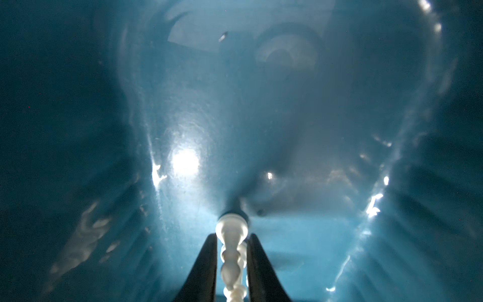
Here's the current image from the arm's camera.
What is the distance between the camera and the slim white chessman near (231, 229)? No need to be exact. Spell it out.
Four inches
